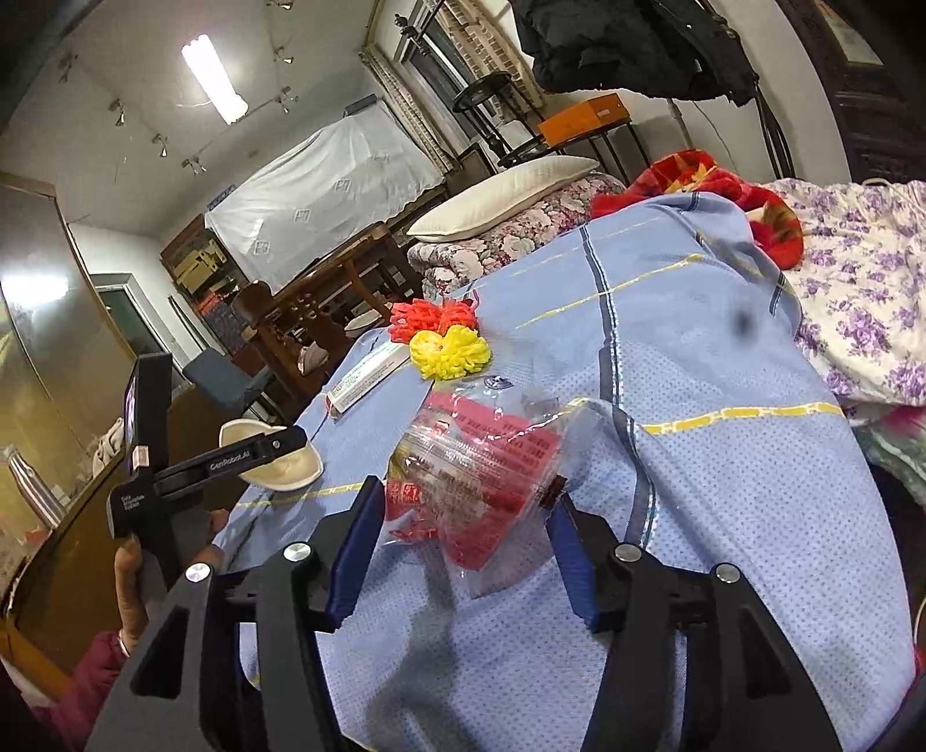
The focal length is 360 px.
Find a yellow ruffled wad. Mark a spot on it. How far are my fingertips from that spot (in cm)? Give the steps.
Where the fingertips would meet: at (468, 492), depth: about 12.9 cm
Yellow ruffled wad: at (458, 353), depth: about 24.1 cm
Forward = object depth - fingertip depth = 24.1 - 12.9 = 11.2 cm
Right of the fingertips: about -0.6 cm
Down from the fingertips: about -6.4 cm
Distance = sqrt(forward^2 + right^2 + down^2) = sqrt(11.2^2 + (-0.6)^2 + (-6.4)^2) = 12.9 cm
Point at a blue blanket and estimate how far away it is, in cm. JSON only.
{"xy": [724, 453], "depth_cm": 9.7}
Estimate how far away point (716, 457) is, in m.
0.10
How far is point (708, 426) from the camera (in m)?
0.11
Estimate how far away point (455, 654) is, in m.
0.10
